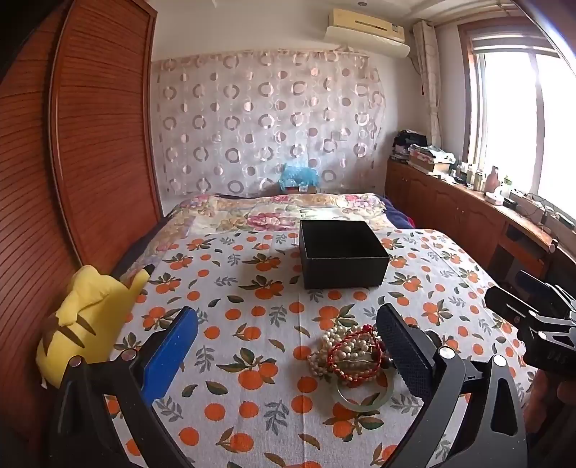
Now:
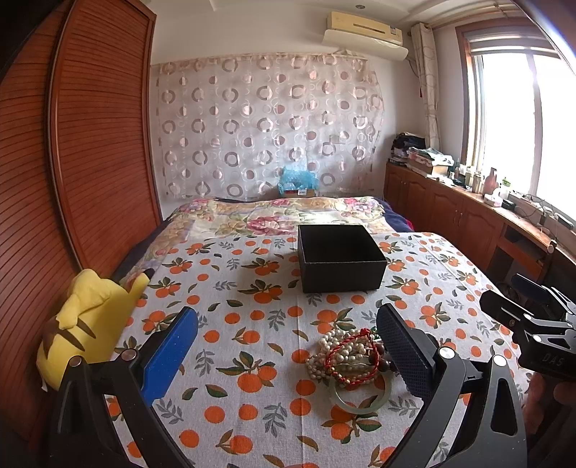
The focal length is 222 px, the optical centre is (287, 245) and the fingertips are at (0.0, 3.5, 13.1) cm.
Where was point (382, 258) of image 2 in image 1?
[384, 254]
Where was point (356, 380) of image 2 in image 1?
[358, 377]
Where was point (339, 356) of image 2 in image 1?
[341, 353]
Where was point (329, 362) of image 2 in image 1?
[332, 359]
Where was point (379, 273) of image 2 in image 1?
[382, 270]
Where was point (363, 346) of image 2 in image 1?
[365, 343]
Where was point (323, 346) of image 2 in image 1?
[325, 342]
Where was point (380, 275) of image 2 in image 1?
[382, 272]
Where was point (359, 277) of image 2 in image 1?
[361, 273]
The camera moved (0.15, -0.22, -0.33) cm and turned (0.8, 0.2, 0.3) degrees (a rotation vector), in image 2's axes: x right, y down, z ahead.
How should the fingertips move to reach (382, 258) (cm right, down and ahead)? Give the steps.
In image 1: (384, 254)
Lens distortion: small
With the camera's turn undone = (384, 254) rotated by (-0.8, -0.2, -0.3) degrees = (383, 257)
Shift in x = 383 - 382 = 1 px, too small to triangulate
Depth by eye: about 32.5 cm
Right of the camera: about 14.8 cm
Down from the camera: about 2.1 cm
From the fingertips = (right, down, depth) - fingertips = (14.8, 2.1, 32.5) - (0.0, 3.5, 13.1) = (14.8, -1.4, 19.4) cm
If I closed now, would that point be between the fingertips? no
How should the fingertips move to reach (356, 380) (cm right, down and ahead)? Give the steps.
In image 1: (358, 377)
Lens distortion: too large to triangulate
Depth by eye: about 19.7 cm
Right of the camera: about 7.3 cm
Down from the camera: about 14.4 cm
From the fingertips = (right, down, depth) - fingertips = (7.3, 14.4, 19.7) - (0.0, 3.5, 13.1) = (7.3, 10.9, 6.6) cm
If I closed now, would that point be between the fingertips? no
